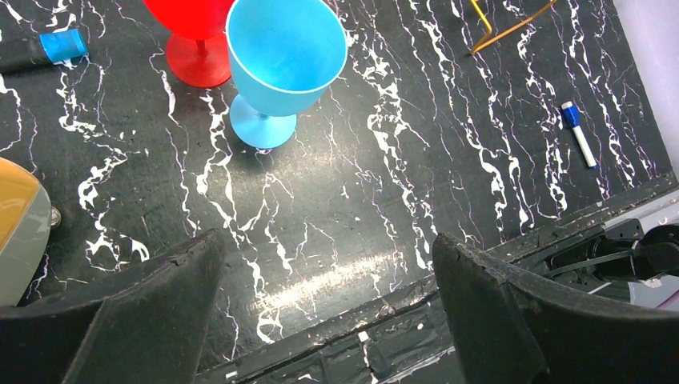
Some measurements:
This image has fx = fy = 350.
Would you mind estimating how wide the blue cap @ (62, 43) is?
roughly 2.4 cm
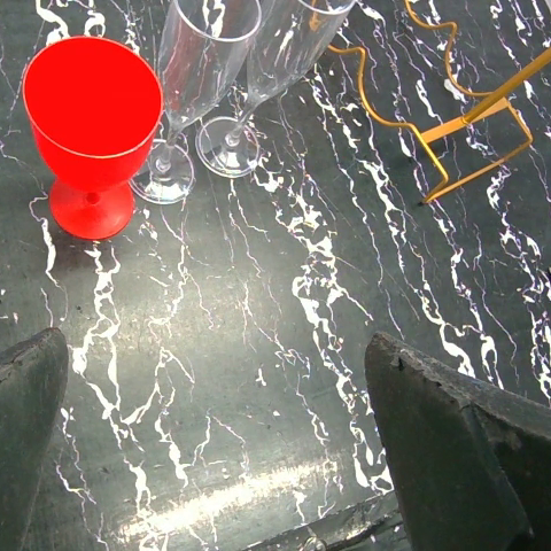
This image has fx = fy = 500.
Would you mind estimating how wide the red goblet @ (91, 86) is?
roughly 7.6 cm
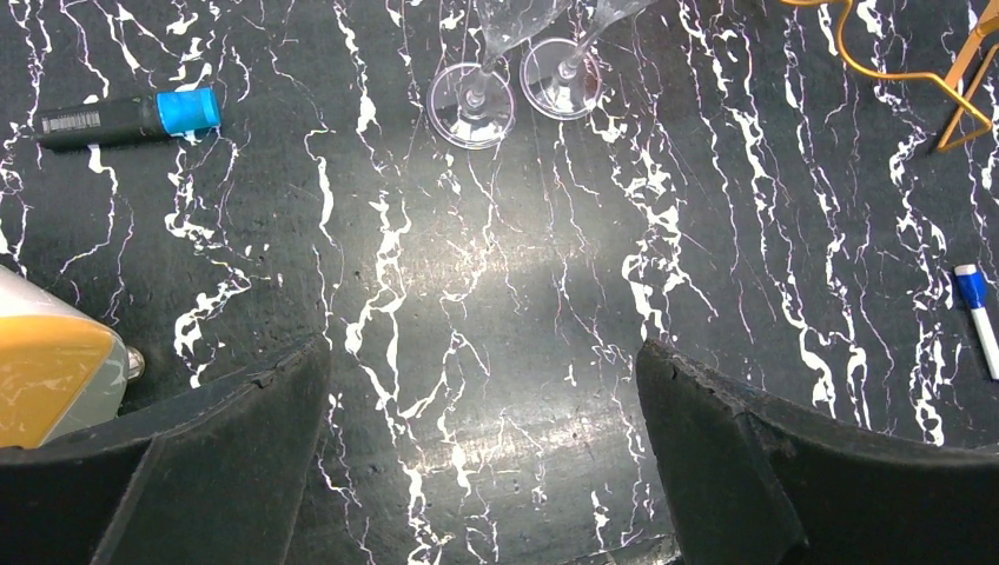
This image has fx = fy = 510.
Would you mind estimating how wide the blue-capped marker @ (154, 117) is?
roughly 2.7 cm
